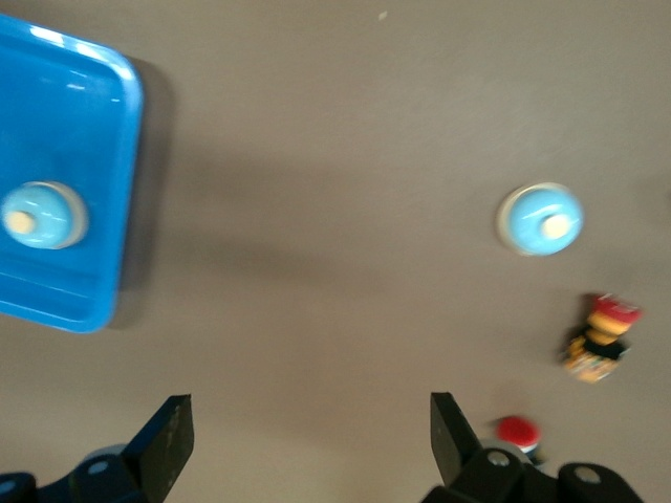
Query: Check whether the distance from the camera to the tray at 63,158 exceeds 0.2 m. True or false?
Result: True.
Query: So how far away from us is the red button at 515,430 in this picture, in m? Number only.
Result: 0.405
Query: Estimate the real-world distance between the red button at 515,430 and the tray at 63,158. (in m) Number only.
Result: 0.511
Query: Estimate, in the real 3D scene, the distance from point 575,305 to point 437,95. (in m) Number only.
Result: 0.236
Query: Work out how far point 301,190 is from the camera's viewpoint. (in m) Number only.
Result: 0.373
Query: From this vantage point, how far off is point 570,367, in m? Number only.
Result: 0.387
